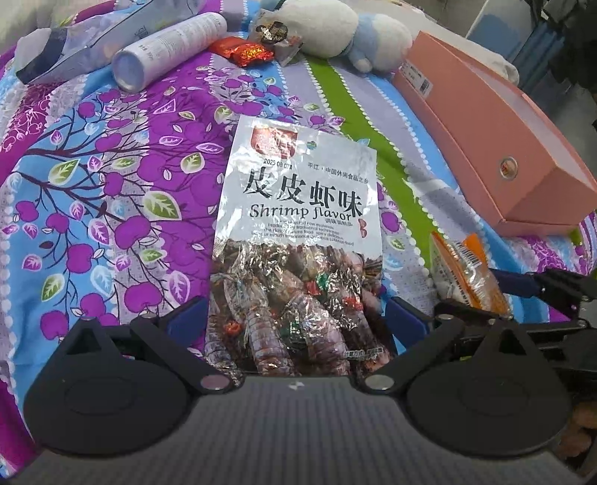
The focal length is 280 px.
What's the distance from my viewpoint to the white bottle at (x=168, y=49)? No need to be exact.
243 mm

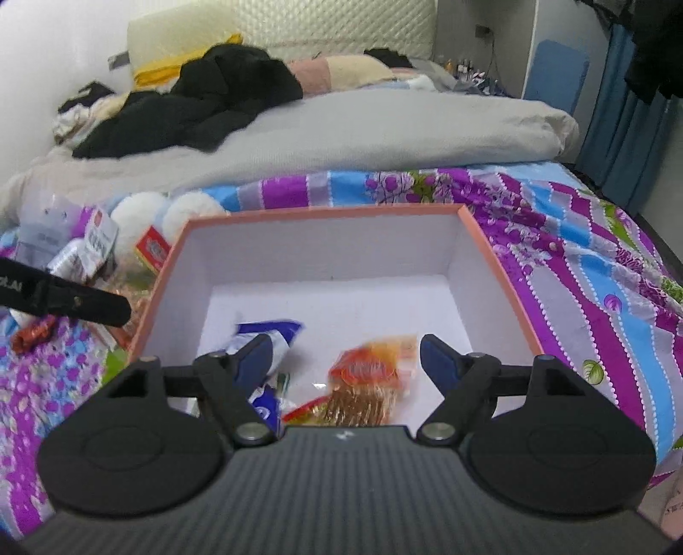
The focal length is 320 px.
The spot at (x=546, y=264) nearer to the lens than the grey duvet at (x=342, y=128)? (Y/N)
Y

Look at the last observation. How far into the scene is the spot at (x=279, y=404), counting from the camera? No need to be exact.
294 mm

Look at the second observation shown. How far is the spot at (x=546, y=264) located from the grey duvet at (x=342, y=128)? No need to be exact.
488 mm

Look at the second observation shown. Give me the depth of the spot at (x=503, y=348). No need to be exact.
267 mm

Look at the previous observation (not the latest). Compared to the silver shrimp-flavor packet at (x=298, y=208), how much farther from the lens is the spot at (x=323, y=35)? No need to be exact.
151 mm

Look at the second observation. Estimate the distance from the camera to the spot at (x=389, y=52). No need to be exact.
1239 mm

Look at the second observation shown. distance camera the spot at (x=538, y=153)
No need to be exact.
700 mm

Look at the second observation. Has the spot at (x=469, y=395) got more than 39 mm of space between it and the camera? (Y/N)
Y

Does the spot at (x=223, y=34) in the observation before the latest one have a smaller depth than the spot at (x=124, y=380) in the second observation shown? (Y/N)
N

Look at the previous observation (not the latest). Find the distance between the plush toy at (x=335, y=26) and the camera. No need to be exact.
325 mm

